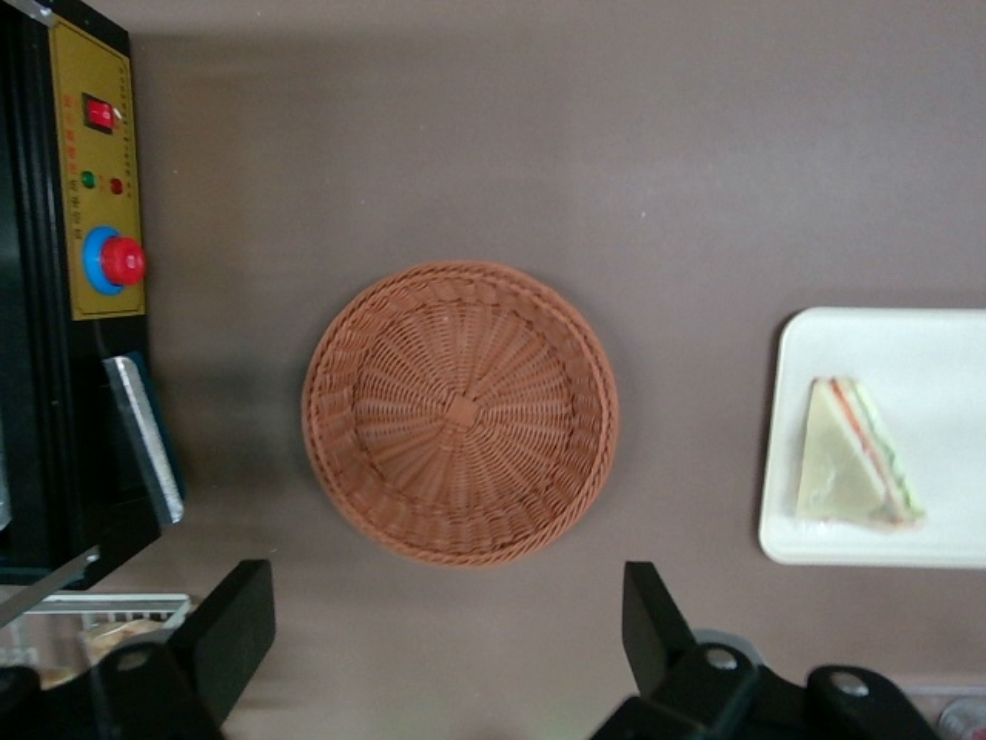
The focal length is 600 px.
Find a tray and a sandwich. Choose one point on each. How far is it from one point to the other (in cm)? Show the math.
Tray: at (940, 347), depth ≈ 57.9 cm
Sandwich: at (858, 474), depth ≈ 60.6 cm
Offset in the image plane ≈ 14.3 cm
Depth offset = 60.6 − 57.9 = 2.7 cm
Straight-line distance = √(offset in the image plane² + depth offset²) = √(14.3² + 2.7²) = 14.6 cm
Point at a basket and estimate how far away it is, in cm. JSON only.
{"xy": [459, 413], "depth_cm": 58.8}
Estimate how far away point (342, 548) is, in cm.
63.9
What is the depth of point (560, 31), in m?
0.534
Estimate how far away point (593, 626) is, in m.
0.651
